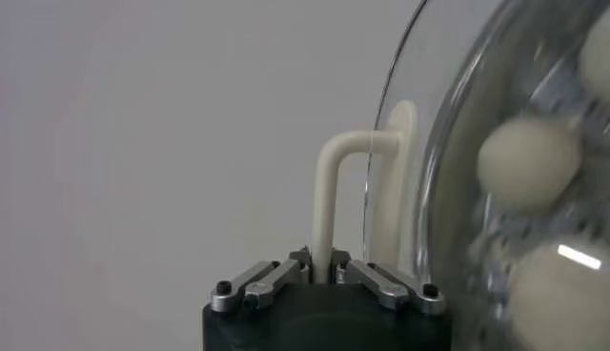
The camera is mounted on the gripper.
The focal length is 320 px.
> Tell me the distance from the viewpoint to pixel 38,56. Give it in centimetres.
Depth: 50.2 centimetres.
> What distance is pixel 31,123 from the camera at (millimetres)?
I'd say 518 millimetres.
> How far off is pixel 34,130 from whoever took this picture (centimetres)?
51.9 centimetres or so.
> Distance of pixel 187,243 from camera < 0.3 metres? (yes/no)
No
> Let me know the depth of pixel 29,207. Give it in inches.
About 21.2 inches.
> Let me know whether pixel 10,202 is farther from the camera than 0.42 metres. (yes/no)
Yes
